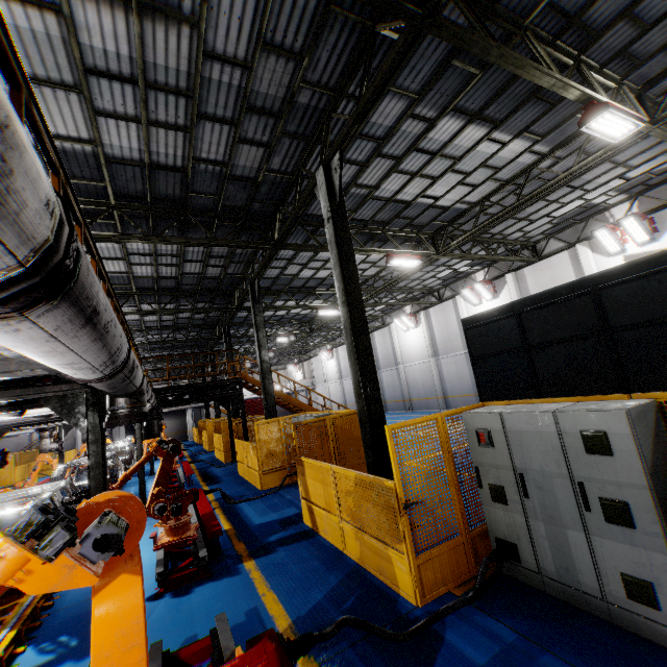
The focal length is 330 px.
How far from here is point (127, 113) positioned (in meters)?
6.96

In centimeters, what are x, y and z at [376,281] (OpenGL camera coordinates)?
(273, 326, -2105)

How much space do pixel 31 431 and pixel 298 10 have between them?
42677 mm

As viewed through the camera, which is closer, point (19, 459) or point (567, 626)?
point (567, 626)

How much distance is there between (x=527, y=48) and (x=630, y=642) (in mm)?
9391

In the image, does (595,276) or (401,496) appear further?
(595,276)

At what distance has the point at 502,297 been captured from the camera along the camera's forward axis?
20.7 meters

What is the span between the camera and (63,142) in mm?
7312

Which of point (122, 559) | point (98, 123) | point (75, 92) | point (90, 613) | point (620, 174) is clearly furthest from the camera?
point (620, 174)

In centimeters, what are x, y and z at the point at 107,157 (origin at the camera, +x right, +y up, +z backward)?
(-543, 422, -802)

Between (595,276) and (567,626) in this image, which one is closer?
(567,626)

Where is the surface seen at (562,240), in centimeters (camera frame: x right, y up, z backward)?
(1196, 488, -1744)

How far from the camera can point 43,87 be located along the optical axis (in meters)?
6.17

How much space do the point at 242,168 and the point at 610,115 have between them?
876 cm

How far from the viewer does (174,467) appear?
16797 mm

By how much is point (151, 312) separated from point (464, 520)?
16.2 metres

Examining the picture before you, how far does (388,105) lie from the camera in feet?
25.9

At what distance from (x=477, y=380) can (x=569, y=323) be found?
3.40 meters

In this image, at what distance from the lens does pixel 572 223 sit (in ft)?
55.7

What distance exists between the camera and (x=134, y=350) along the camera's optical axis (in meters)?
12.0

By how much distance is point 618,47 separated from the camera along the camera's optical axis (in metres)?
7.36

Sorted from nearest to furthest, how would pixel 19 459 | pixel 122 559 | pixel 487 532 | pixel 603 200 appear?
pixel 122 559 → pixel 487 532 → pixel 603 200 → pixel 19 459

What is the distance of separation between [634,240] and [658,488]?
16.3 m
